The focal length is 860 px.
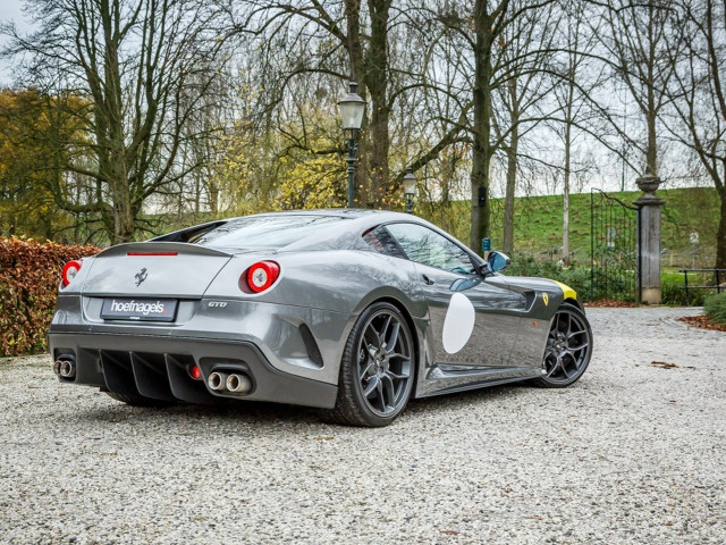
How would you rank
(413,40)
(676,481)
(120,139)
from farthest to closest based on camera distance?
(120,139), (413,40), (676,481)

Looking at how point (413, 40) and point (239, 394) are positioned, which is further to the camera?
point (413, 40)

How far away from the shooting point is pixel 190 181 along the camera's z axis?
2430 cm

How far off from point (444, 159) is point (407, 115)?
2.56 m

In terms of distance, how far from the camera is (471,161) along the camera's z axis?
18219 millimetres

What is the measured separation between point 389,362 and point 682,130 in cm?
2499

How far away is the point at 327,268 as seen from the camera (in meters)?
4.80

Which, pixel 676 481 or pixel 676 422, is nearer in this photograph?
pixel 676 481

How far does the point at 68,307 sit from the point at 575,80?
12.6 m

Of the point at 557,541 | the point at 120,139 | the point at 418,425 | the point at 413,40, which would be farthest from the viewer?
the point at 120,139

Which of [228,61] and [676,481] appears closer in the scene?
[676,481]

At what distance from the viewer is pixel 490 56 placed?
16.7 m

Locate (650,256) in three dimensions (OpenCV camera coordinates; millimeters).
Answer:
(7289, -417, 21703)

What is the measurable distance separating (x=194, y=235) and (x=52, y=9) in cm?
1878

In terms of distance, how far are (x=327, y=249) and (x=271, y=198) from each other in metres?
17.1

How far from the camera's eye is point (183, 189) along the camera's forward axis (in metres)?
24.3

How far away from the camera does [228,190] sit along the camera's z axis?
25359 millimetres

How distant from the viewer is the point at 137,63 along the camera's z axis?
73.9 feet

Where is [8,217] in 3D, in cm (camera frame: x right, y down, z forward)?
(-1009, -157, 2436)

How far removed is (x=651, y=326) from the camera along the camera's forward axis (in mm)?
15172

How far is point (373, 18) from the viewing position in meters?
16.6

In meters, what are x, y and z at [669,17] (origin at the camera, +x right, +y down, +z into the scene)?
(4.88, -4.05, 13.62)

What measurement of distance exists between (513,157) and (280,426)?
12.4 m
